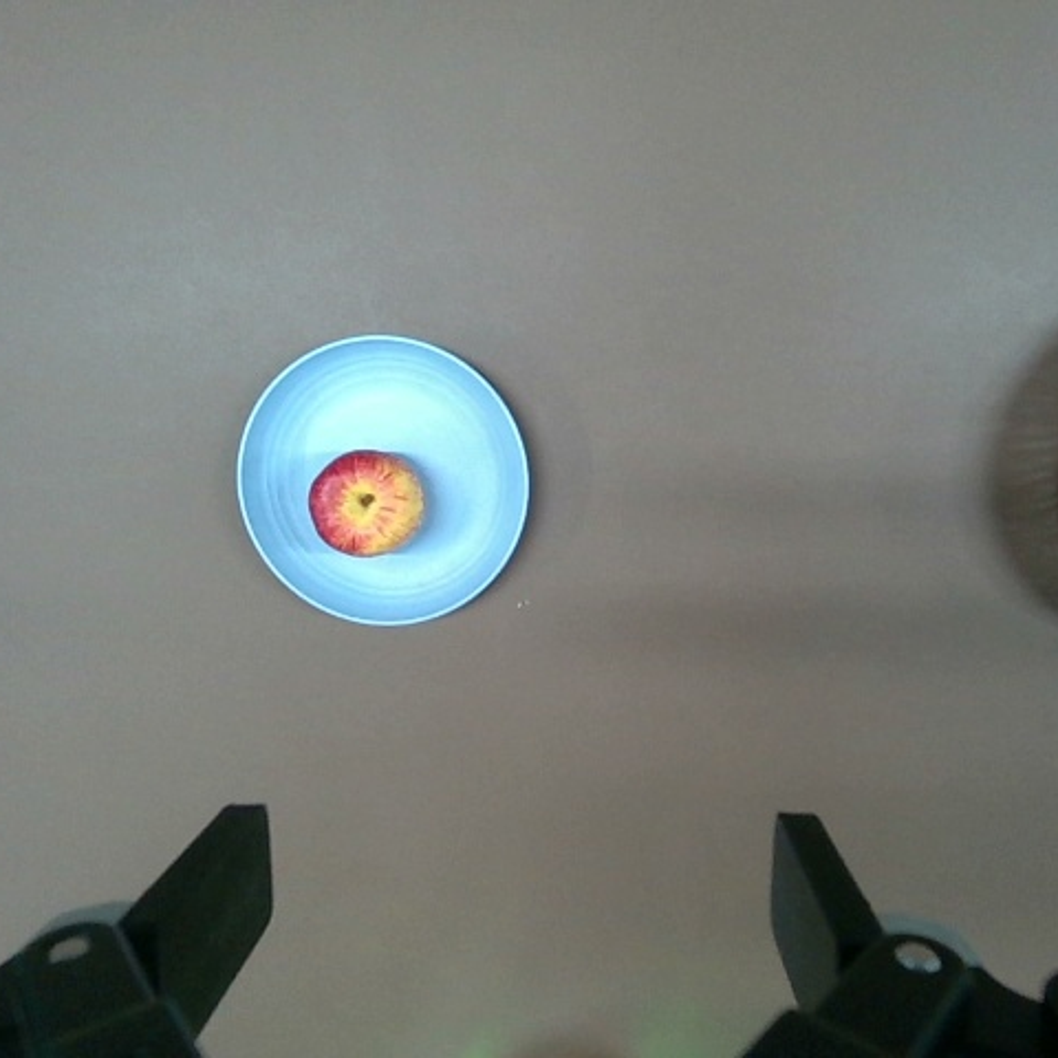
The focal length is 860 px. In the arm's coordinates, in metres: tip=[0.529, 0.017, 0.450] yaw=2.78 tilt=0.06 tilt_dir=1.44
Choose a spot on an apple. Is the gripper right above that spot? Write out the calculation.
Apple: pixel (366, 494)
Where the gripper would land: (555, 535)
Offset right in the image ≈ -0.120 m
Offset up in the image ≈ 0.038 m
Image right, in the arm's axes = (cos(yaw), sin(yaw)) = (cos(2.78), sin(2.78)) = (-0.935, 0.354)
Image up, in the arm's axes = (-sin(yaw), cos(yaw)) = (-0.354, -0.935)
Move = offset right * image right + offset up * image up = -0.120 * (-0.935, 0.354) + 0.038 * (-0.354, -0.935) = (0.099, -0.078) m
Target = tip + move = (0.529, 0.017) + (0.099, -0.078) = (0.628, -0.061) m
Length of the move = sqrt(0.099^2 + (-0.078)^2) = 0.126 m
Lined up (within 0.02 m)? 0.126 >= 0.02, so no
